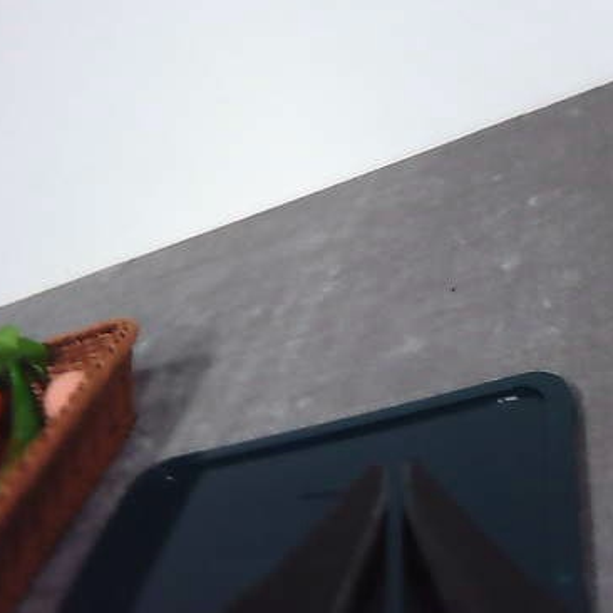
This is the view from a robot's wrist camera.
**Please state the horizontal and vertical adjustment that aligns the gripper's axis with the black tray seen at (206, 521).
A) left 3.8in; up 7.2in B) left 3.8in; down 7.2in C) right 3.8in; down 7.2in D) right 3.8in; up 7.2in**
B) left 3.8in; down 7.2in

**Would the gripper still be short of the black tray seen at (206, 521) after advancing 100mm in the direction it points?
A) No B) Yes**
B) Yes

